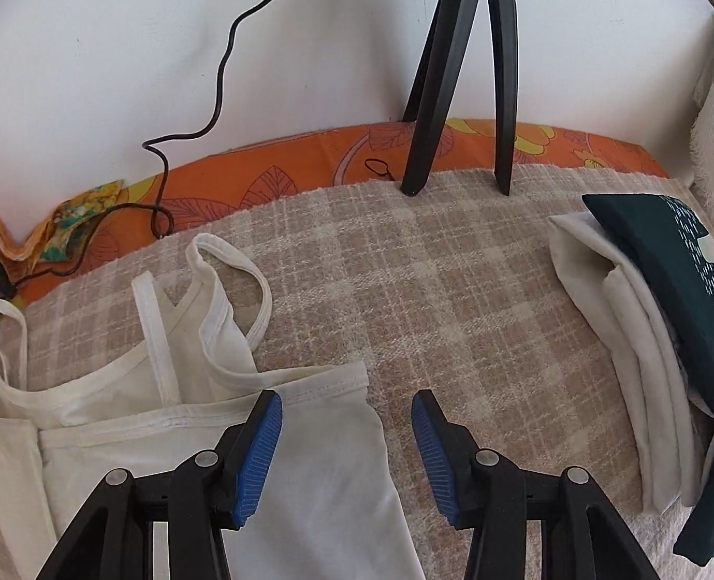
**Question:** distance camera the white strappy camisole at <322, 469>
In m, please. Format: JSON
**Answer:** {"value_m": 0.110}

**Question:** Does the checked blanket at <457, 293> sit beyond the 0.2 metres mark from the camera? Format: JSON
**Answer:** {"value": false}

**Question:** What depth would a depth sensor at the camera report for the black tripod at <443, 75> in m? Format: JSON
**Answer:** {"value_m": 0.143}

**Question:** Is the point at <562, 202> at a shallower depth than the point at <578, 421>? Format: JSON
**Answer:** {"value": false}

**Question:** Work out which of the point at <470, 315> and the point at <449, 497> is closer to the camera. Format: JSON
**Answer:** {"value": "point at <449, 497>"}

